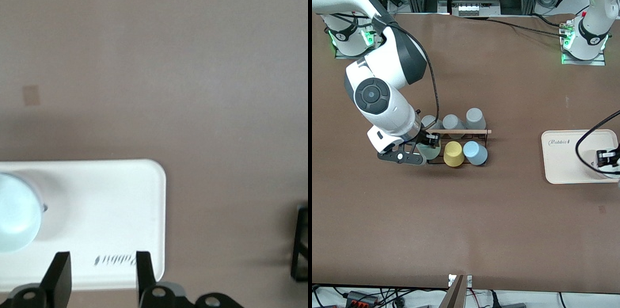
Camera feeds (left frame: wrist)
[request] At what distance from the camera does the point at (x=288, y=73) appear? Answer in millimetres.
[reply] It's roughly 485 mm from the lens.
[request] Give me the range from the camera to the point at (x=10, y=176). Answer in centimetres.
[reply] I'd say 40.9 cm.
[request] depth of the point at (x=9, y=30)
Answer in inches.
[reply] It's about 16.5 in away.
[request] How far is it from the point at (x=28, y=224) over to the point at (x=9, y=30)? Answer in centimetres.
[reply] roughly 29.0 cm
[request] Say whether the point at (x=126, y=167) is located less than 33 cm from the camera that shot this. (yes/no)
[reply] No.
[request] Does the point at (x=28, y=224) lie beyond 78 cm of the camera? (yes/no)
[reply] No.
